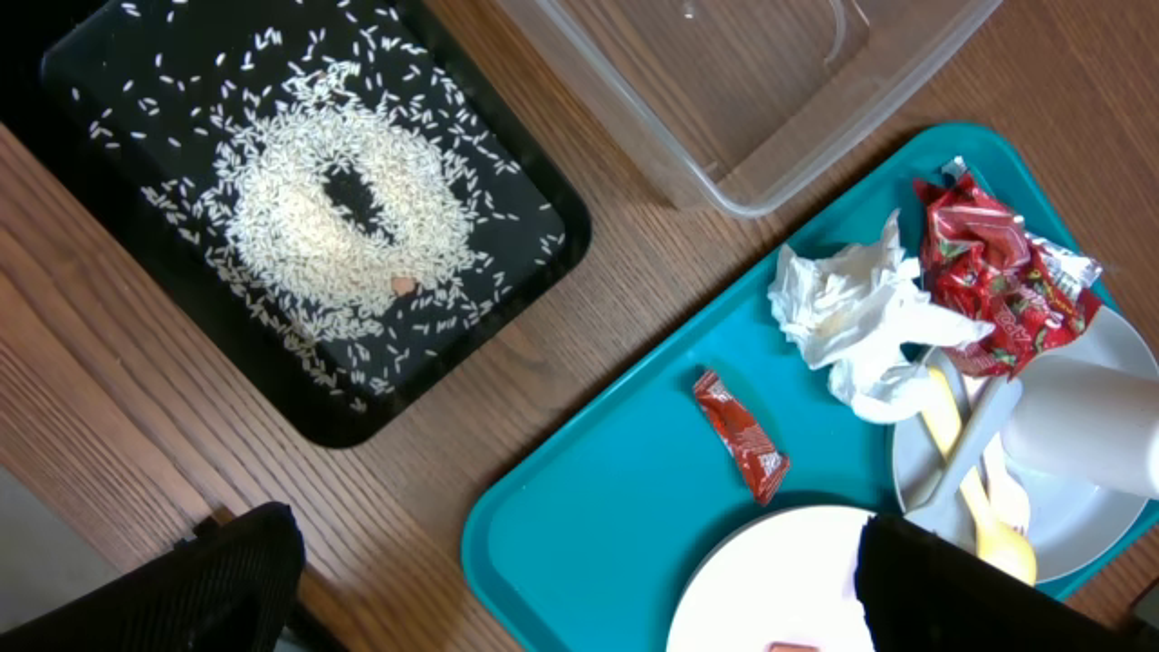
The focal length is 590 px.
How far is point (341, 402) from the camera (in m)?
0.335
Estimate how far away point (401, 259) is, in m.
0.329
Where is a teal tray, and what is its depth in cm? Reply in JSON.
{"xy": [598, 526], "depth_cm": 35.8}
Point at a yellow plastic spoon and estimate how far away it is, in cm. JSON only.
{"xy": [1004, 546], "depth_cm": 36.0}
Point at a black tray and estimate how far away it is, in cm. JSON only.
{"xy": [102, 172], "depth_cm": 30.7}
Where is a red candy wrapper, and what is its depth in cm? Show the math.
Position in the image: (763, 462)
Edges: (708, 371), (777, 488)
Span in pixels = √((777 - 708)² + (488 - 371)²) = 136 px
Actual span ≈ 8.4 cm
Depth = focal length · actual span / span in pixels = 590 · 8.4 / 136 = 36.4 cm
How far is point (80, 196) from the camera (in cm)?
30.2
